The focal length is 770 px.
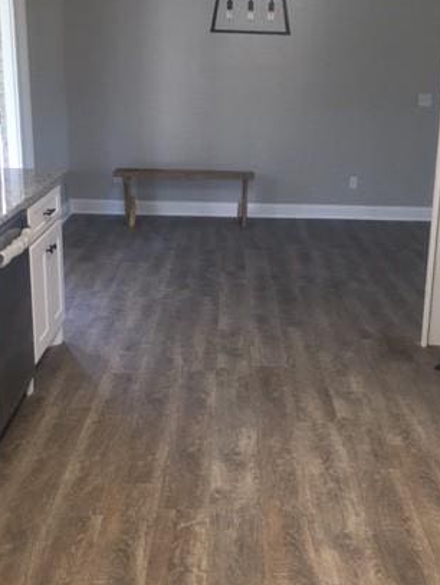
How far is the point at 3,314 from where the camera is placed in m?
2.98

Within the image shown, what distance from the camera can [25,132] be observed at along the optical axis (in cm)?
582

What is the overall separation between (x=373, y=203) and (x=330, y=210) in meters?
0.42

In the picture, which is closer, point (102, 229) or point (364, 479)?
point (364, 479)

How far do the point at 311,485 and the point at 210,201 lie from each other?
480 cm

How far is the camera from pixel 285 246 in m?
6.31

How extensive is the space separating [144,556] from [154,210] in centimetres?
520

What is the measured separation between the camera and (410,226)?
23.2 ft

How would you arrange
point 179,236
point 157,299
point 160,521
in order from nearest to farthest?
point 160,521, point 157,299, point 179,236

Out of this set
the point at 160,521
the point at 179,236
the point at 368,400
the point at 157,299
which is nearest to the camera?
the point at 160,521

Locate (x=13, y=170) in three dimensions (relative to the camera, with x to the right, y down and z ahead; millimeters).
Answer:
(-1014, -603, 3854)

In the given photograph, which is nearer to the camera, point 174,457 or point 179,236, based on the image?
point 174,457

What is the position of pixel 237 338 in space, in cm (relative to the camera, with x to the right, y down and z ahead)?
(10, 25, 428)

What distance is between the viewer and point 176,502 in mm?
2711

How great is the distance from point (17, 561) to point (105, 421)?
0.97m

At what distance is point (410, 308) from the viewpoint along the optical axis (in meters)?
4.81

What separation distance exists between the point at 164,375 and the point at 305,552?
4.92 ft

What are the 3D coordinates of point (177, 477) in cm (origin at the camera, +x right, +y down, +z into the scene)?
(-15, 68, 287)

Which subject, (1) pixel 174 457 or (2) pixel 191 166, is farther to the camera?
(2) pixel 191 166

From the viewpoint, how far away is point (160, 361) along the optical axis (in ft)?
12.9

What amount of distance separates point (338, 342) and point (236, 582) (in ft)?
6.92

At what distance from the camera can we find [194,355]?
402 cm

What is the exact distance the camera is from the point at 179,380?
12.2ft
